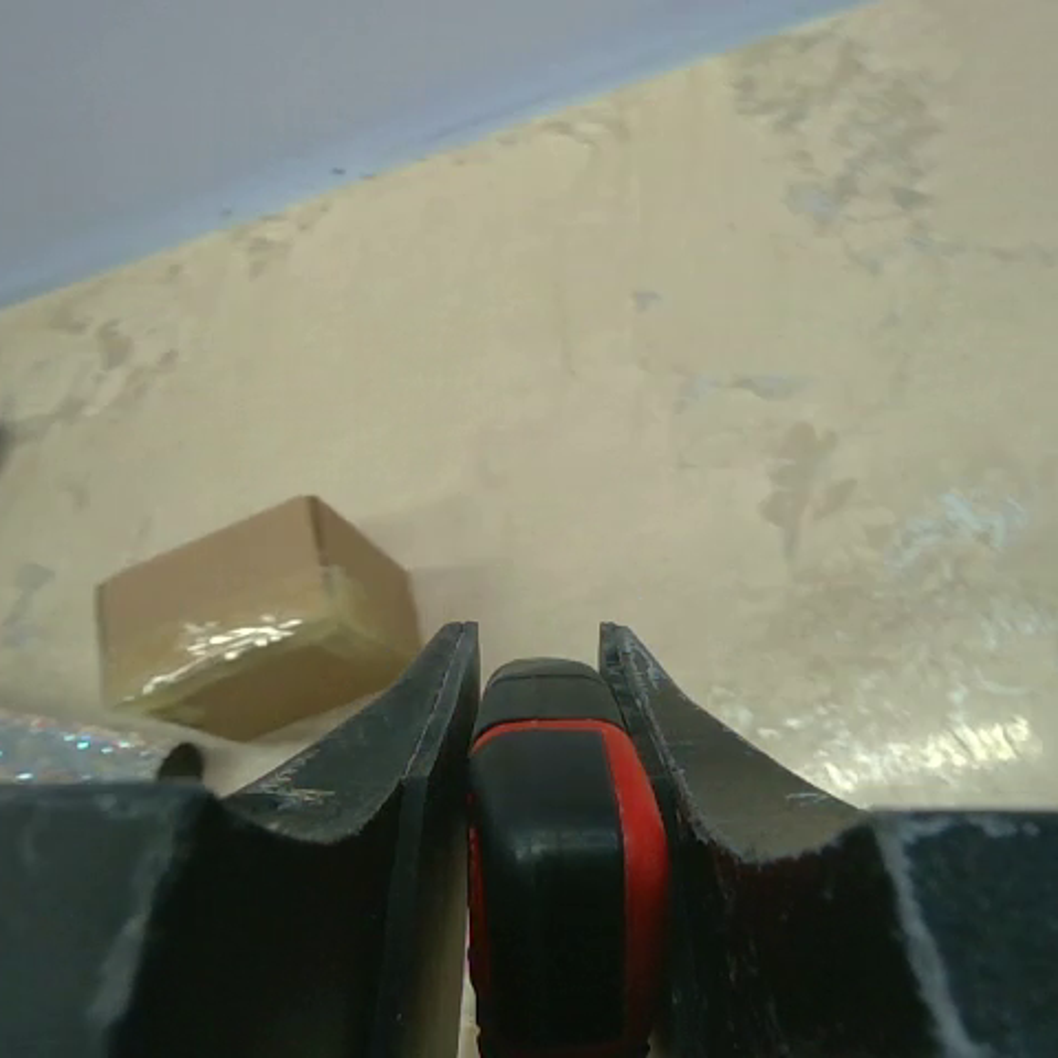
If the box at (258, 627) were picked up and set down at the red-and-black utility knife at (567, 847), which way would it have moved across the image: left or right?
=> Right.
To reach where the red-and-black utility knife at (567, 847) sits, must the box at (258, 627) move closer to the camera or farther from the camera?
=> Closer.
Is the box at (258, 627) narrow enough to go between the gripper's fingers at their full opening of 19 cm? (yes/no)
=> Yes.
